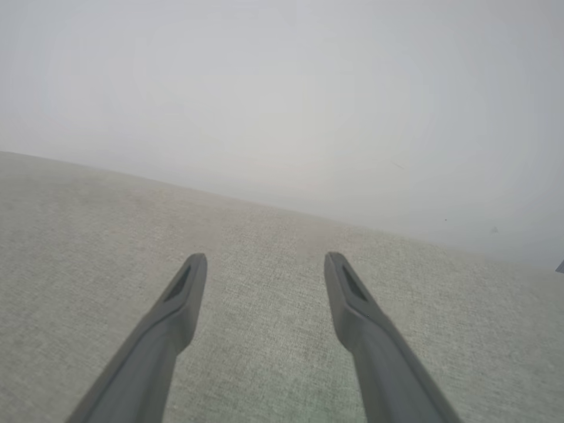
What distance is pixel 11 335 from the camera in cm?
16.0

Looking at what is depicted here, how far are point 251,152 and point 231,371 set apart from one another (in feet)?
0.998

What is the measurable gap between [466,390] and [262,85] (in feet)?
1.161

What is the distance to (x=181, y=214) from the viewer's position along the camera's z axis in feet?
0.976

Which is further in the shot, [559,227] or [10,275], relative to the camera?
[559,227]

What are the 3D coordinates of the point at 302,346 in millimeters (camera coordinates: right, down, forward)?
(13, 83, 179)

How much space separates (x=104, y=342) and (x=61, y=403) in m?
0.036

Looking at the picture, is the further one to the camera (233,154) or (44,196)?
(233,154)

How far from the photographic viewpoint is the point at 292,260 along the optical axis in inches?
9.78

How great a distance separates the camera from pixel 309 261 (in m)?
0.250

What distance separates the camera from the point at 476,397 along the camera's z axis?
165mm

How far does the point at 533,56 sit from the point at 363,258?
0.869ft

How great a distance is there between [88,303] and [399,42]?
0.377m

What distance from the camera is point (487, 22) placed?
0.946 ft

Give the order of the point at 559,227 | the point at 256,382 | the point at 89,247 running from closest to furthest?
1. the point at 256,382
2. the point at 89,247
3. the point at 559,227

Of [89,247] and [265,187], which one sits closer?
[89,247]

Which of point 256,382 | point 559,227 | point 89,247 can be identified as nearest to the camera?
point 256,382

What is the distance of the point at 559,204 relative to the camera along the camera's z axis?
0.348m

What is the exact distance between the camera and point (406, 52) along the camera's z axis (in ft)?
1.037

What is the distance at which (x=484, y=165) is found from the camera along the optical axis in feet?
1.142

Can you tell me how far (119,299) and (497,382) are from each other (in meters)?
0.243

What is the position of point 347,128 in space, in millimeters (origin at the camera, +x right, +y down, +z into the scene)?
(81, -103, 366)

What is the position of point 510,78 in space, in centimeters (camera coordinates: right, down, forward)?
(23.5, -13.7, 30.4)
